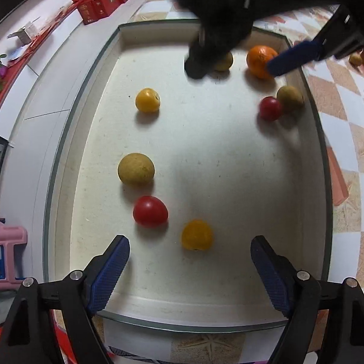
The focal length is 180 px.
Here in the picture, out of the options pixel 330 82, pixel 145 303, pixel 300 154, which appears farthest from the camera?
pixel 330 82

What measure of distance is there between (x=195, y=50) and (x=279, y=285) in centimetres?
12.5

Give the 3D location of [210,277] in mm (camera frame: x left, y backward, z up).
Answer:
(-22, -126, -73)

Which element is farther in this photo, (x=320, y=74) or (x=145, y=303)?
(x=320, y=74)

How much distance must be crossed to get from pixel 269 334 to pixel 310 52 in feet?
0.777

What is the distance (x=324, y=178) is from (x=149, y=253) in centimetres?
14.7

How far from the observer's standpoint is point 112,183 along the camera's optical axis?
147 millimetres

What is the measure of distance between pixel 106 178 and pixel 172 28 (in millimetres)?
194

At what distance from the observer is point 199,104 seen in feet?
0.523

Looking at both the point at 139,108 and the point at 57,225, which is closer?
the point at 57,225

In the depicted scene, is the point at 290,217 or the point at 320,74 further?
the point at 320,74

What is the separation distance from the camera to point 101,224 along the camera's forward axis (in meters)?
0.141

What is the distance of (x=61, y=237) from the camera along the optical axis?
127 mm

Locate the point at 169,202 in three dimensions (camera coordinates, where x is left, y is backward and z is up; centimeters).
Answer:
(1.0, -14.1, -1.5)

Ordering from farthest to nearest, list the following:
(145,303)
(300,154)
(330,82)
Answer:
1. (330,82)
2. (300,154)
3. (145,303)

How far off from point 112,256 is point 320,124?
17.9 centimetres

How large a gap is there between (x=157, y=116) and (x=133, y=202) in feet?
0.259

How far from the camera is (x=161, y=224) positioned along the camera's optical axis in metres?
0.126

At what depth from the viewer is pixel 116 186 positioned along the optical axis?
14.7 cm

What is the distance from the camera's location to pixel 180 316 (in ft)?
0.347

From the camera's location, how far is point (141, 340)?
0.116 m

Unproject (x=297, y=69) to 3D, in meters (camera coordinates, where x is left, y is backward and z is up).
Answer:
(-0.119, -0.138, 0.119)

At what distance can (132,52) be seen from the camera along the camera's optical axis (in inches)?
7.37
